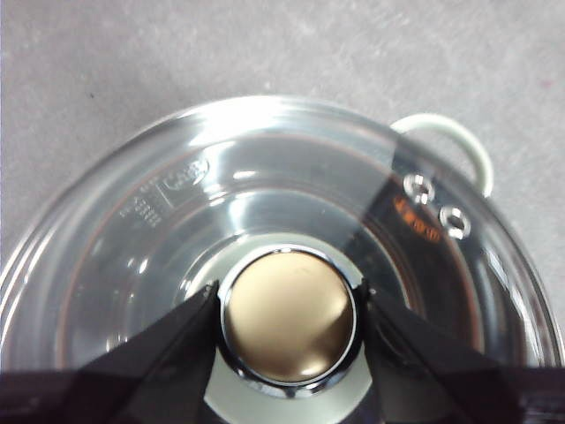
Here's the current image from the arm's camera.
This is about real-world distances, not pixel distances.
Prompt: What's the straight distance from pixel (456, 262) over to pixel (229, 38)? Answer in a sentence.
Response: Pixel (456, 262) and pixel (229, 38) sit about 302 millimeters from each other.

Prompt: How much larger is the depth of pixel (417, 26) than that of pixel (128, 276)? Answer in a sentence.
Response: The range offset of pixel (417, 26) beyond pixel (128, 276) is 193 millimeters.

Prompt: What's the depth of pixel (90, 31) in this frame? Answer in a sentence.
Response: The distance between the lens and pixel (90, 31) is 380 millimeters.

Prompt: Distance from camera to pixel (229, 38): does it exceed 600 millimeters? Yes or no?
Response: no

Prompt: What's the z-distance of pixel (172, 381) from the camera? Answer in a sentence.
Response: The distance between the lens and pixel (172, 381) is 87 millimeters.

